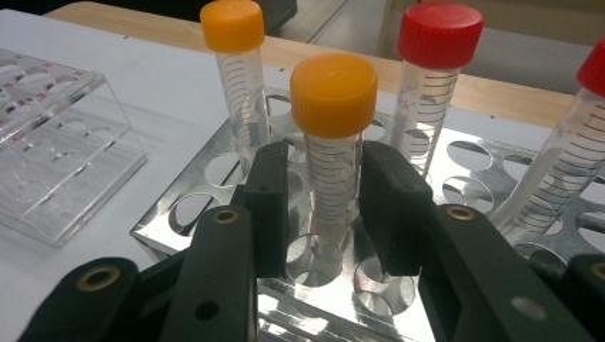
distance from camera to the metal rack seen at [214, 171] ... 13.3 cm
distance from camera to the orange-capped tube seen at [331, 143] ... 7.7 cm
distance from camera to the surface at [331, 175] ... 8.6 cm
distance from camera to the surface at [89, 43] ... 35.1 cm
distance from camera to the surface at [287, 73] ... 31.3 cm
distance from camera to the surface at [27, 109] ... 15.8 cm
